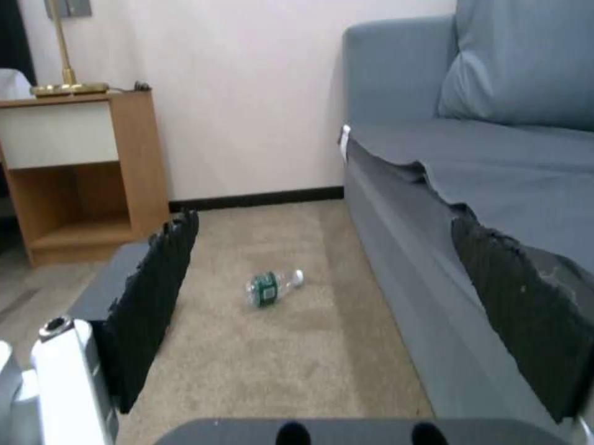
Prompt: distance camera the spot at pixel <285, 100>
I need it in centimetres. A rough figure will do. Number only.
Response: 139

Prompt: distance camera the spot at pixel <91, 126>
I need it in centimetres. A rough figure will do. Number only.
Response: 99

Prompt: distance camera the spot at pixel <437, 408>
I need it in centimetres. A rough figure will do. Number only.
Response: 50

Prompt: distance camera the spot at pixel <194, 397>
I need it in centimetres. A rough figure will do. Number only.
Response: 62

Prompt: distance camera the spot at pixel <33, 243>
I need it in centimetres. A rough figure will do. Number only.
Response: 109

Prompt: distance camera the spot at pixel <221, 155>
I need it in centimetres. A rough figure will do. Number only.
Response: 144

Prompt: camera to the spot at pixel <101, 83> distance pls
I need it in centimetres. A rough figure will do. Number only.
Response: 112

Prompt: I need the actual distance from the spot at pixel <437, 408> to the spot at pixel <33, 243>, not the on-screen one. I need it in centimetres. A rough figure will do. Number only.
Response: 135

